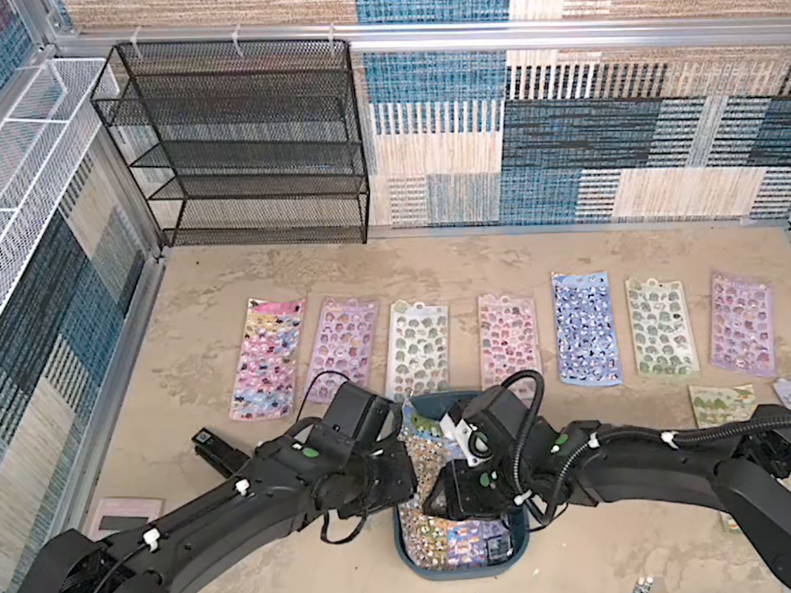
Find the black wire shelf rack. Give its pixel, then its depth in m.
(221, 142), 1.121 m
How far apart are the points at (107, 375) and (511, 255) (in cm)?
69.9
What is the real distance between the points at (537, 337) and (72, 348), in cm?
69.9
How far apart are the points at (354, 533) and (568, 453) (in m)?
0.26
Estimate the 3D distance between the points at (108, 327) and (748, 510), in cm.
101.7
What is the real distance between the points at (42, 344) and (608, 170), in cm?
91.6
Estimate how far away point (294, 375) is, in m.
1.03
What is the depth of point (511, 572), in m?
0.85
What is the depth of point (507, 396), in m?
0.74
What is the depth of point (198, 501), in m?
0.54
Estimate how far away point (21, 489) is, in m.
0.88
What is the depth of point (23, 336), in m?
0.90
